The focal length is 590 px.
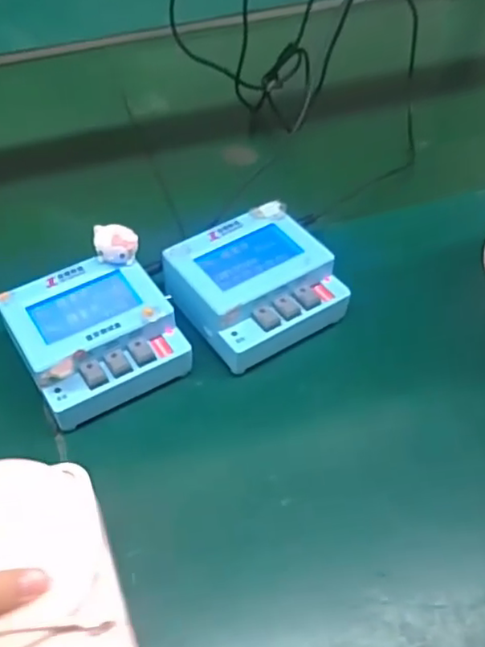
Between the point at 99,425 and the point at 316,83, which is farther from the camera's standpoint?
the point at 316,83

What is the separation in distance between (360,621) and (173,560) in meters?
0.112

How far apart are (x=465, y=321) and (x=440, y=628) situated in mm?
306

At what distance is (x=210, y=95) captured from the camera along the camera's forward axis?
70.6cm

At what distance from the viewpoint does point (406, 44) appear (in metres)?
0.614

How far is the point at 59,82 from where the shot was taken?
90.3cm

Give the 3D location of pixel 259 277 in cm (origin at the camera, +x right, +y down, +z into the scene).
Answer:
(1.1, -2.9, 42.5)

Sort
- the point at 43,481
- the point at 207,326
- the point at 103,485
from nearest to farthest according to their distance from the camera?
the point at 43,481
the point at 103,485
the point at 207,326

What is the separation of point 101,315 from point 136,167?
0.995ft

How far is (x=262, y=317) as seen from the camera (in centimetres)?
41.6

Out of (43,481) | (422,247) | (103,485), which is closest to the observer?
(43,481)

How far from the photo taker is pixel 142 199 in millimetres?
666

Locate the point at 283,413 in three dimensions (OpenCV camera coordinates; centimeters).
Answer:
(2.7, 6.4, 40.9)

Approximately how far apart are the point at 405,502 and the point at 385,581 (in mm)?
55

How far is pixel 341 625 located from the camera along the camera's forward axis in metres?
0.314

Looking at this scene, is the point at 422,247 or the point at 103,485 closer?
the point at 103,485

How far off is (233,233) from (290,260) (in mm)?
48

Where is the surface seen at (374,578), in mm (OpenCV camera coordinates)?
(76, 148, 332)

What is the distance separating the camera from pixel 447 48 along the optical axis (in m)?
0.976

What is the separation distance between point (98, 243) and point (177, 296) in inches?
2.64

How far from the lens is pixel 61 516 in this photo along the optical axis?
0.983 feet

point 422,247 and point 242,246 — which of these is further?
point 422,247

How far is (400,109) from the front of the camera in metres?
0.637
